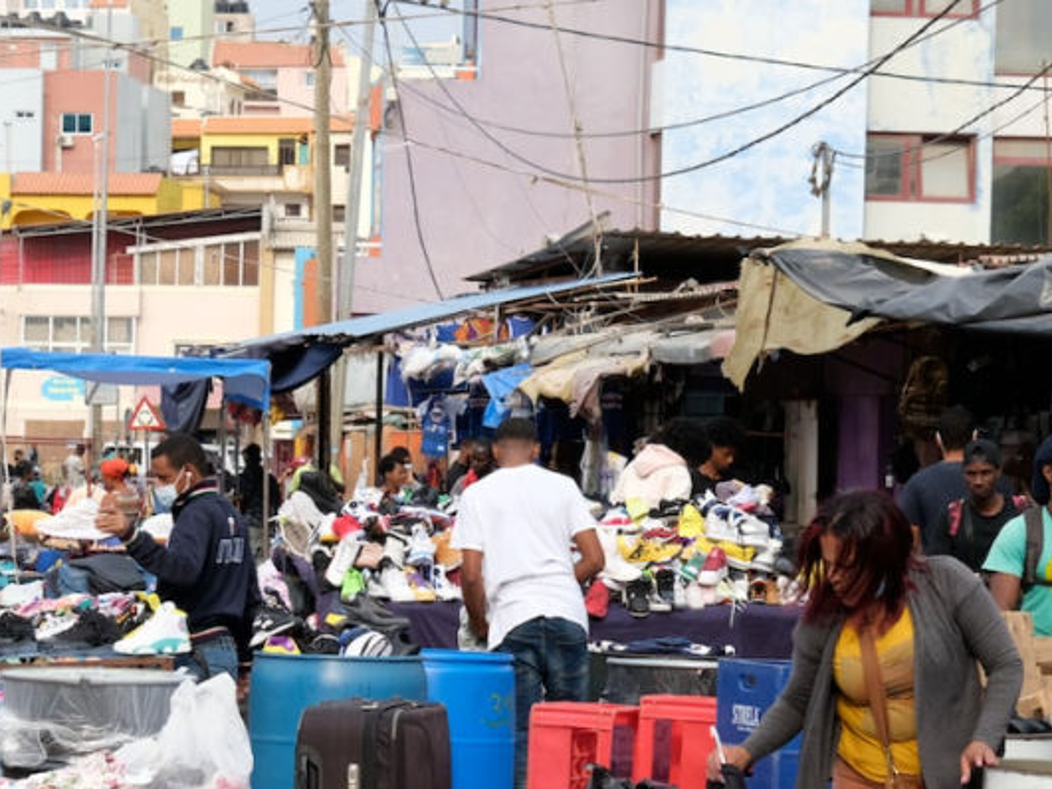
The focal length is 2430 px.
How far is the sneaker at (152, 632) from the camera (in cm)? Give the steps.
Edge pixels: (113, 645), (190, 645)
True size across the view ≈ 36.6 cm
Size in the image = 190 − 113 = 77 px
Depth = focal length × true size ÷ size in the image = 2430 × 36.6 ÷ 77 = 1155.0 cm
